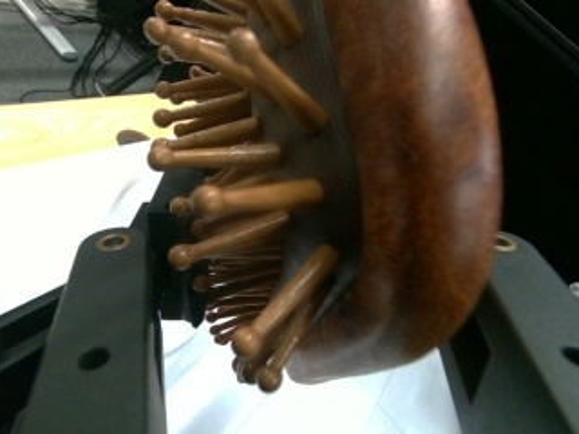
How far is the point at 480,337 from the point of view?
75 mm

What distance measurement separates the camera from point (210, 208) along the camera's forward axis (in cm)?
6.8

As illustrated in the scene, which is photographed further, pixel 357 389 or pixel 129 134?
pixel 129 134

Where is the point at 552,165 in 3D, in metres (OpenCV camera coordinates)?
(0.728, -0.144, 1.145)

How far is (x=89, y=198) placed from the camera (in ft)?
1.192

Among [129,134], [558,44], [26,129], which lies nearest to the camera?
[26,129]

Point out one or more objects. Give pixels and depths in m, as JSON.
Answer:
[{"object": "wooden ball-tipped pins", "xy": [237, 198], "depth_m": 0.070}, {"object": "hairbrush", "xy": [409, 181], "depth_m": 0.056}]

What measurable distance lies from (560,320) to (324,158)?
0.047m

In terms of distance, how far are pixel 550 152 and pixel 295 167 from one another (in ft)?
4.239

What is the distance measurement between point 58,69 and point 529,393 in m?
1.775

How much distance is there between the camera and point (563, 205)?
115.7 cm

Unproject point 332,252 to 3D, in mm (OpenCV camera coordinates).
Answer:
(8, 7, 75)

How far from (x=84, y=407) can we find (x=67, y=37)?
1.984 metres

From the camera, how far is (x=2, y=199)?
1.018ft

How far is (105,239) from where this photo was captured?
8.2 cm

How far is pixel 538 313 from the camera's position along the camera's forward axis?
0.223 ft

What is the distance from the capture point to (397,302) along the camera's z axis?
0.206 ft

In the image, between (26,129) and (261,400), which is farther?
(26,129)
